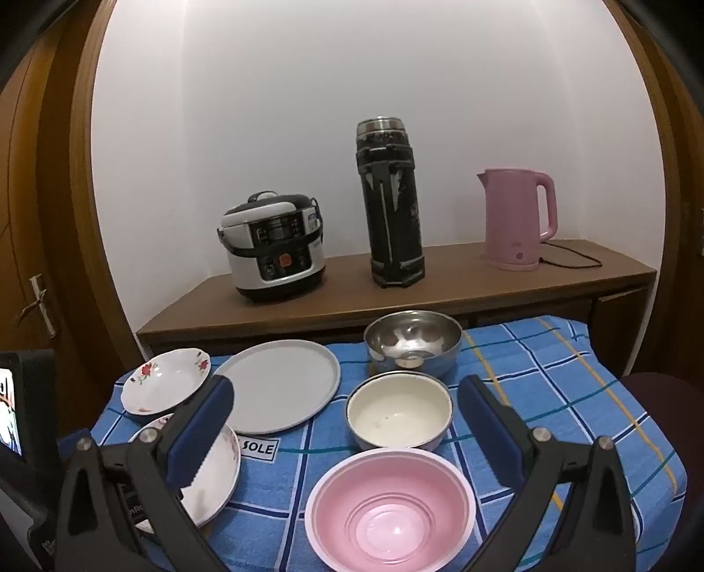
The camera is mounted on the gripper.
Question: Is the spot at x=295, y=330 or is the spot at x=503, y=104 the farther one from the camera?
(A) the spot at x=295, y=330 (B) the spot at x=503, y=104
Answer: (B)

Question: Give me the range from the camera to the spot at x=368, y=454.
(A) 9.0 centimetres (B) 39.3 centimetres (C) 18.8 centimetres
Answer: (C)

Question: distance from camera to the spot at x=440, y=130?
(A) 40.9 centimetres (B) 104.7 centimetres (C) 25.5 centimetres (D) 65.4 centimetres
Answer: (D)

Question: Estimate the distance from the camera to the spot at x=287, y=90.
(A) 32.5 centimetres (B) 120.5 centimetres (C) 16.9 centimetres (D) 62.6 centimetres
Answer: (D)

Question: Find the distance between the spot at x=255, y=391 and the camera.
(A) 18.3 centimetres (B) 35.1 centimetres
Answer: (B)

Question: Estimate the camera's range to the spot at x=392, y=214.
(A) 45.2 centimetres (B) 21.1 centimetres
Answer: (A)

